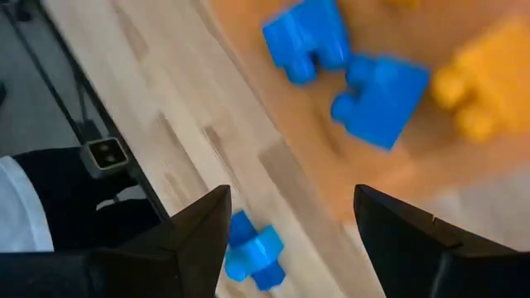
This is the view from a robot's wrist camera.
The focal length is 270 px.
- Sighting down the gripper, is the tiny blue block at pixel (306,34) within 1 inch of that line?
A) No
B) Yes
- A)
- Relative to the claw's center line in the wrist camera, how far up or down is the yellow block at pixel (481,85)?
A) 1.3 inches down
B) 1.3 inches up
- B)
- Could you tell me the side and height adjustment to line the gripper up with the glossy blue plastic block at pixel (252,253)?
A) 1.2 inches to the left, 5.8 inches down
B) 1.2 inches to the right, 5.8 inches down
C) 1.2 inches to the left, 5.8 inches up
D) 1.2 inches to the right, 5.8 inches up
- A)
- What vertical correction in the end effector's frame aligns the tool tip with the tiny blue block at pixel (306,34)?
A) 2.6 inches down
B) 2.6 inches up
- B)
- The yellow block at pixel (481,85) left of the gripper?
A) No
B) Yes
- A)
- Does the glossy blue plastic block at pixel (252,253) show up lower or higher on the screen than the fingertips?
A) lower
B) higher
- A)
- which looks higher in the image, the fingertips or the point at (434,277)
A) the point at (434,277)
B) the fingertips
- B)
